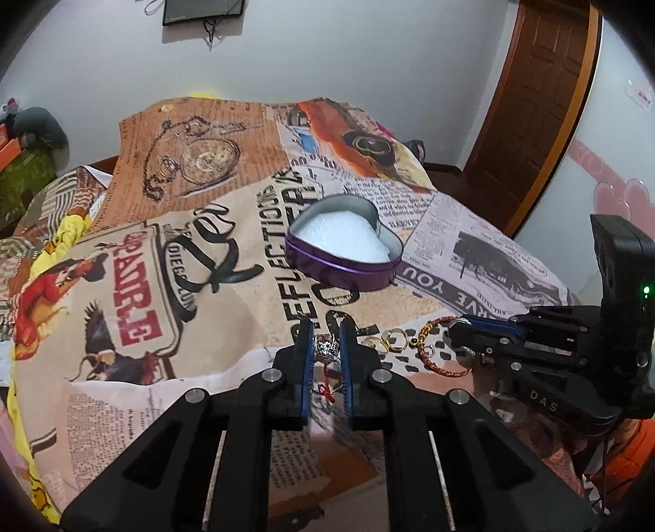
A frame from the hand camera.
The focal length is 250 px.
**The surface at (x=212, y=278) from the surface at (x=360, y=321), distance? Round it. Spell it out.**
Thirteen centimetres

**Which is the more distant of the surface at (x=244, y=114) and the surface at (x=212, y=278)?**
The surface at (x=244, y=114)

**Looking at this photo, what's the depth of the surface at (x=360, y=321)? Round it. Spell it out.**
Nineteen centimetres

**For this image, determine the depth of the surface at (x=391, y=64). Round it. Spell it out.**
One hundred fifteen centimetres

